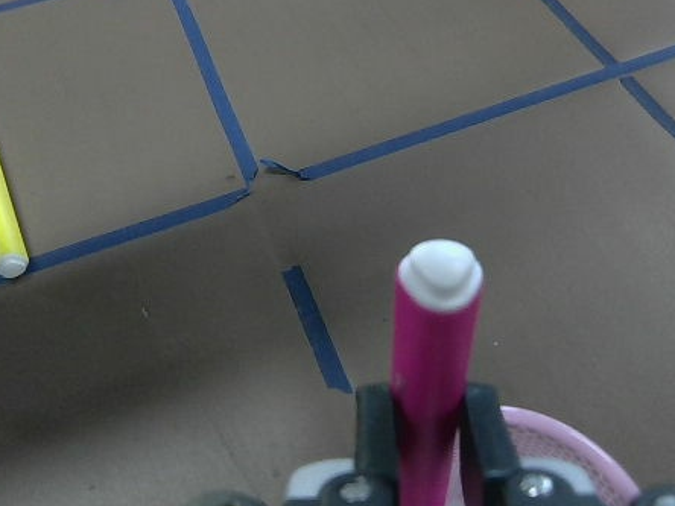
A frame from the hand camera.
Where is the pink pen located at [440, 275] vertically relative to where my hand is pointing, in the wrist camera image? Round it.
Answer:
Shift 4 centimetres up to line up.
Can you tell how far the pink pen located at [440, 275] is from the camera? Round it.
Answer:
Around 12 centimetres.
